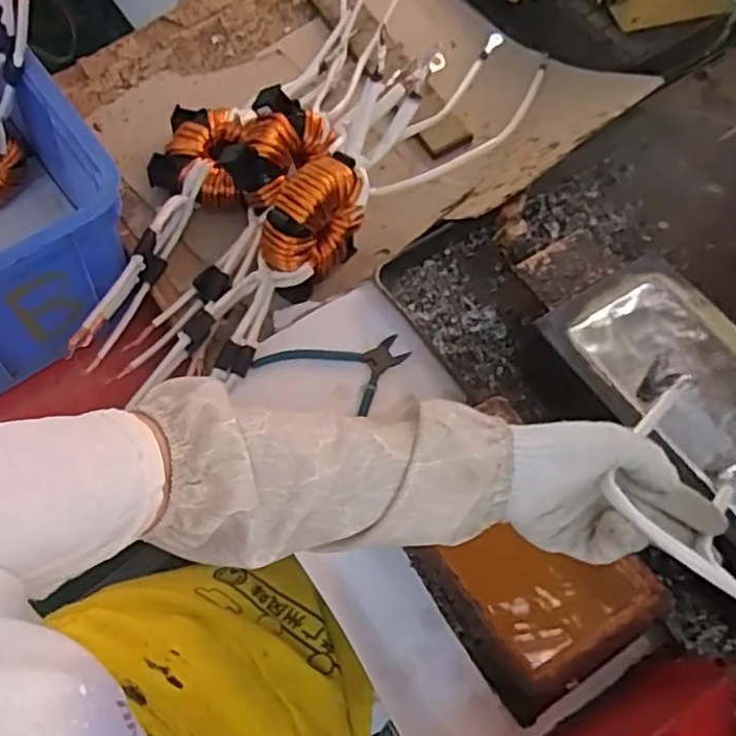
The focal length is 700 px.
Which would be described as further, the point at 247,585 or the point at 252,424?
the point at 247,585

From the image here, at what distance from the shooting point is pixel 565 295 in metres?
0.673

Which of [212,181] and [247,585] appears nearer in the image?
[247,585]

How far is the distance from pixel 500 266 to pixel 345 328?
0.178 meters

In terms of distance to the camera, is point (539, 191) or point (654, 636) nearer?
point (654, 636)

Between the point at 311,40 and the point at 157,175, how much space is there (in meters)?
0.306

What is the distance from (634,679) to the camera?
0.583m

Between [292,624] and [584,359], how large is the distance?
341mm

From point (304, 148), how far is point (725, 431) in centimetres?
45.5

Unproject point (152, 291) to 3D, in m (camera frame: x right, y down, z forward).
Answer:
(-0.238, -0.083, 0.727)

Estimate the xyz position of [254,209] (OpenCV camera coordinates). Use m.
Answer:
(-0.124, -0.165, 0.720)

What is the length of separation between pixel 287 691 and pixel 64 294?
42.8 cm

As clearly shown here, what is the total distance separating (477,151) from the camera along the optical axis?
77.3cm

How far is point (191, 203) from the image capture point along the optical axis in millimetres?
739

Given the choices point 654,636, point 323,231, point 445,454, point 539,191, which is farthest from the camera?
point 539,191

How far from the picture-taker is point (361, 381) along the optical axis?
2.250 ft

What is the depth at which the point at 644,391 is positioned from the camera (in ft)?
2.060

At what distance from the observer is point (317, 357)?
0.685 meters

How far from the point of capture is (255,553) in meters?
0.407

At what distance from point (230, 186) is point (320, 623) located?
45.5 centimetres

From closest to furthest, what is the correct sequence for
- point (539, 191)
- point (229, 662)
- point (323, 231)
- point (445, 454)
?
point (445, 454)
point (229, 662)
point (323, 231)
point (539, 191)

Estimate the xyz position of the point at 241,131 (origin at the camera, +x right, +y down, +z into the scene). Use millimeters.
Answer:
(-147, -261, 765)

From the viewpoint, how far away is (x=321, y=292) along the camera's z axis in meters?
0.732
